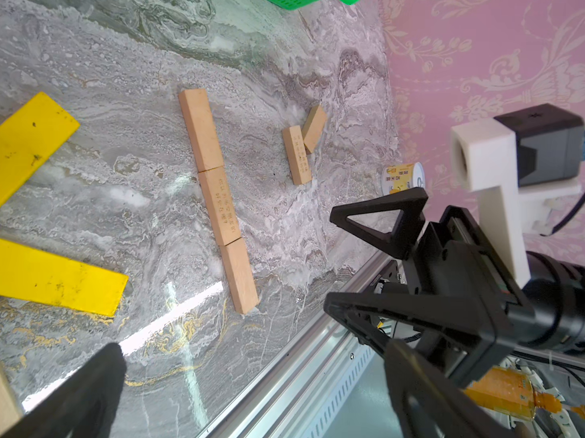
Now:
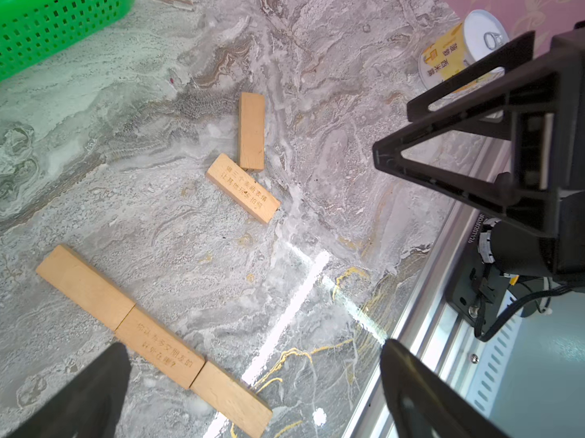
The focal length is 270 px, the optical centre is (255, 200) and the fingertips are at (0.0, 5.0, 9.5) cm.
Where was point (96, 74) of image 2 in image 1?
[259, 21]
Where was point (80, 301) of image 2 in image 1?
[197, 134]
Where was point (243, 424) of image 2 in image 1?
[242, 295]
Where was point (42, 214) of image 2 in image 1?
[195, 63]
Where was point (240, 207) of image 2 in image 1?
[288, 164]
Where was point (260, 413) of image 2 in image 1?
[253, 297]
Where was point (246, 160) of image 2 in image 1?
[306, 141]
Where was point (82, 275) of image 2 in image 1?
[207, 119]
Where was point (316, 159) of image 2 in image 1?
[329, 174]
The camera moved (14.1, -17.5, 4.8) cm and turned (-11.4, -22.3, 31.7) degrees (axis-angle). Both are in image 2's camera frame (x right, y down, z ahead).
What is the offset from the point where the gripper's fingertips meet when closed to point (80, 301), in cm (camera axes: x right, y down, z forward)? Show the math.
In image 1: (197, 134)
Lens distortion: small
Without the rotation = (197, 134) rotated by (11.4, 22.3, -31.7) degrees = (256, 93)
Parallax in y = 93 - 301 = -208 px
Pixels from centre = 93 - 200 = -107 px
Depth = (focal length * move down - pixels from centre * move ahead) / parallax = (270 * (-17.5) - (-107) * 4.8) / (-208) = (-4725 - (-513.6)) / (-208) = -4211.4 / (-208) = 20.2 cm
Right of the camera ~ -13.1 cm
Down from the camera ~ 7.1 cm
Offset = (right, down, depth) - fingertips = (-13.1, 7.1, 20.2) - (0.0, 5.0, 9.5) = (-13.1, 2.1, 10.7) cm
Between the fingers? no
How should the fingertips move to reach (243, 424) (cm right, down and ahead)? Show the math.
In image 1: (242, 295)
Lens distortion: small
Without the rotation = (242, 295) rotated by (11.4, 22.3, -31.7) degrees = (385, 208)
Parallax in y = 208 - 424 = -216 px
Pixels from centre = 208 - 200 = 8 px
Depth = (focal length * move down - pixels from centre * move ahead) / parallax = (270 * (-17.5) - 8 * 4.8) / (-216) = (-4725 - 38.4) / (-216) = -4763.4 / (-216) = 22.1 cm
Right of the camera ~ -0.9 cm
Down from the camera ~ 17.3 cm
Offset = (right, down, depth) - fingertips = (-0.9, 17.3, 22.1) - (0.0, 5.0, 9.5) = (-0.9, 12.3, 12.6) cm
Between the fingers? no
